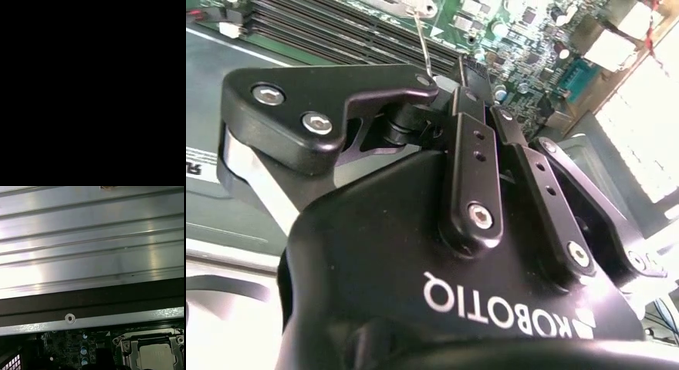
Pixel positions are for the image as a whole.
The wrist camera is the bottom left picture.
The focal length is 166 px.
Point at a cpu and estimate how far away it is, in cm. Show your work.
Position in the image: (155, 355)
Opposite edges: (139, 360), (175, 360)
Size in pixels = 175 - 139 = 36 px
Physical size ≈ 4.5 cm
Depth = focal length × physical size / size in pixels = 166 × 4.5 / 36 = 20.8 cm
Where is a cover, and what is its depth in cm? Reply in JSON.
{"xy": [133, 356], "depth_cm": 21.2}
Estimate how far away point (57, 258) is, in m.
0.27
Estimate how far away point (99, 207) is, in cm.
25.8
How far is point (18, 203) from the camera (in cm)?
26.6
